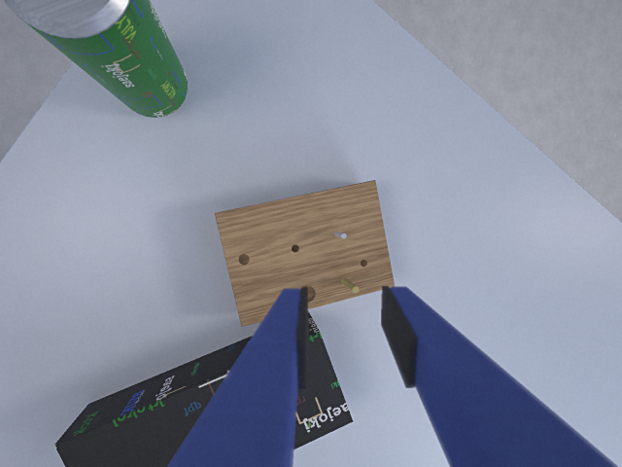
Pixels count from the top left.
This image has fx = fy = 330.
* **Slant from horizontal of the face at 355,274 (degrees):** 0°
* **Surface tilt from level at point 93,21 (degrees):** 44°
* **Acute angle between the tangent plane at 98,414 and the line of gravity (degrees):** 0°
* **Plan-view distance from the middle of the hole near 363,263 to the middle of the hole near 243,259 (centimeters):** 9.5 cm
